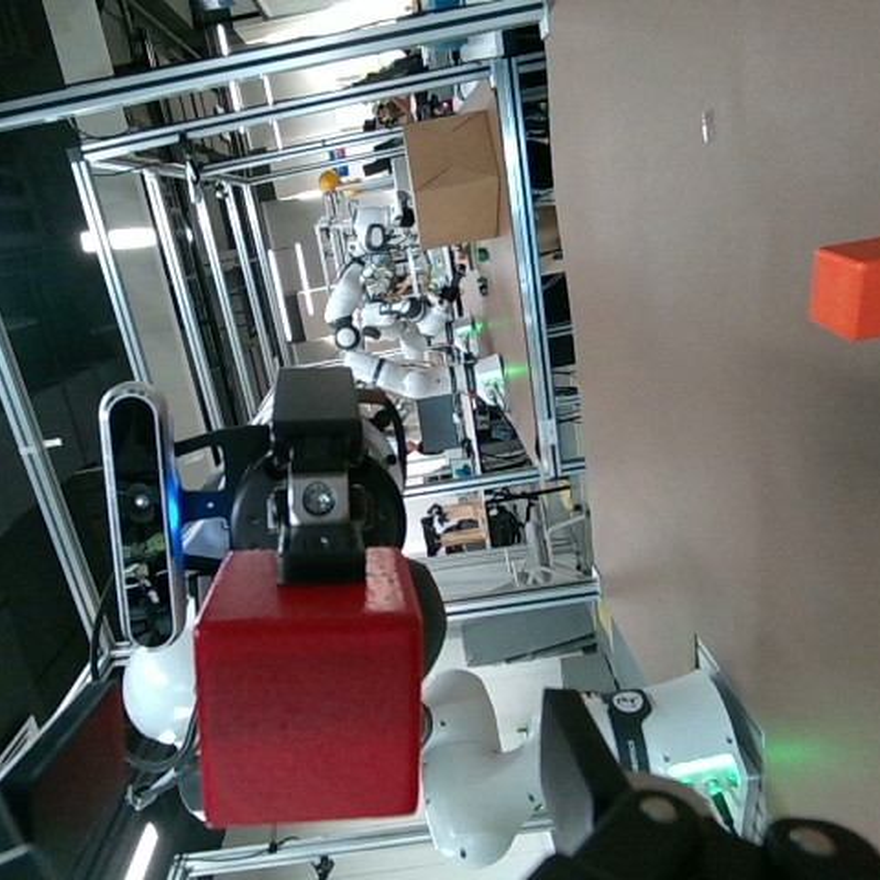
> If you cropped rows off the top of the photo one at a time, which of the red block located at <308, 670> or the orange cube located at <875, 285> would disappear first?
the orange cube
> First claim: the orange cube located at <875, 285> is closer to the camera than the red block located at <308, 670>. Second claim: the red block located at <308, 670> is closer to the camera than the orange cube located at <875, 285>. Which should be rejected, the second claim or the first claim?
the first claim
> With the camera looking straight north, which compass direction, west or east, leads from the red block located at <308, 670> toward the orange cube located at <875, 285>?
east
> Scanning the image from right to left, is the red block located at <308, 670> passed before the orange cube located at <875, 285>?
no
